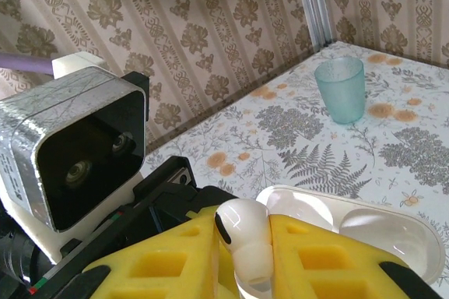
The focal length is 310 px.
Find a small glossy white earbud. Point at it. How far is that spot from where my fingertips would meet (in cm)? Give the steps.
Where the fingertips would meet: at (243, 230), depth ≈ 9.3 cm
Small glossy white earbud: at (241, 219), depth ≈ 8.0 cm
Forward = object depth - fingertip depth = 8.0 - 9.3 = -1.3 cm
Right of the fingertips ≈ -0.1 cm
Down from the fingertips ≈ -0.8 cm
Distance = sqrt(forward^2 + right^2 + down^2) = sqrt((-1.3)^2 + (-0.1)^2 + (-0.8)^2) = 1.5 cm
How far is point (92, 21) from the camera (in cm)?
60.0
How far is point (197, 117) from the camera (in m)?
0.783
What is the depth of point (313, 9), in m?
0.793
